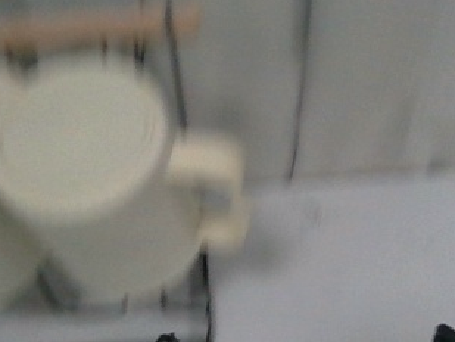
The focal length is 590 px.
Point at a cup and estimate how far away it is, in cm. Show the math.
Pixel: (89, 162)
Endpoints: (38, 239), (173, 127)
Size in pixels = sqrt((173 - 38)^2 + (239 - 127)^2) = 175 px
Physical size ≈ 7.1 cm
Depth = focal length * physical size / size in pixels = 590 * 7.1 / 175 = 23.9 cm
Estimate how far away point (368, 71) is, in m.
0.359
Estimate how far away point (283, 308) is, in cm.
37.8
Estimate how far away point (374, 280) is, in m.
0.392
